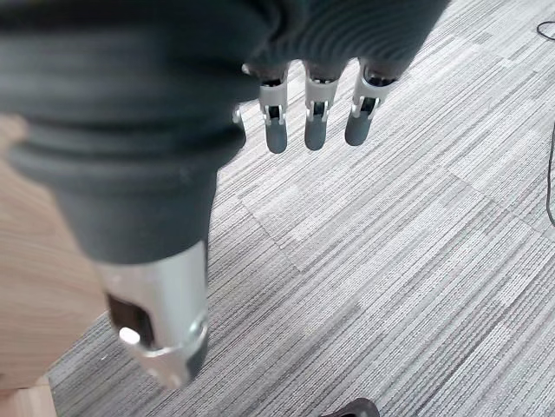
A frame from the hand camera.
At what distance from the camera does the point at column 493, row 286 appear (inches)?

20.1 in.

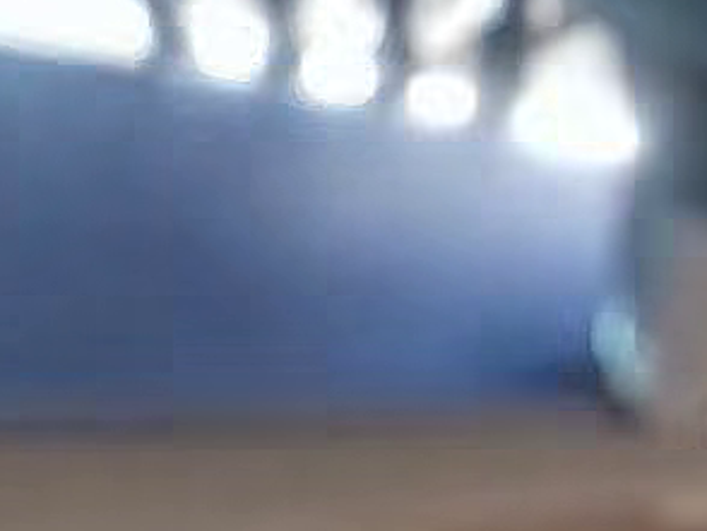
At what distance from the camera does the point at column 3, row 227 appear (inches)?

4.1 in.

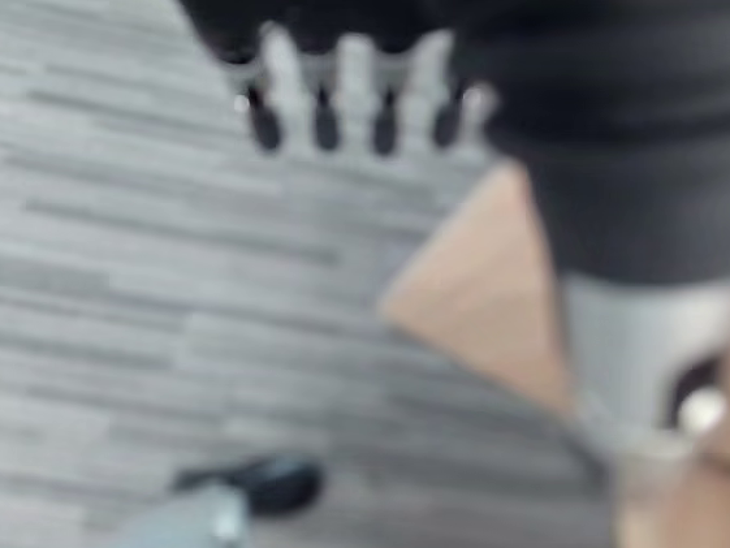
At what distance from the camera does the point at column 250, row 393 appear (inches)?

21.2 in.

